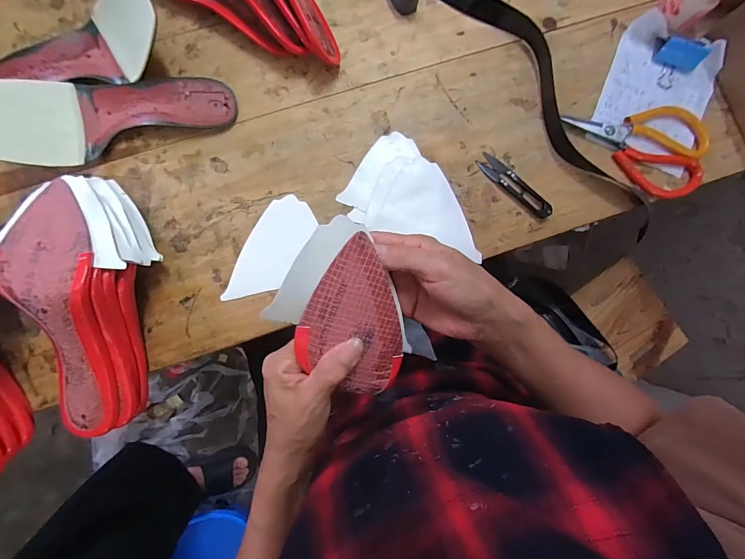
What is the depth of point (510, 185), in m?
0.389
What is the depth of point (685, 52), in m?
0.394
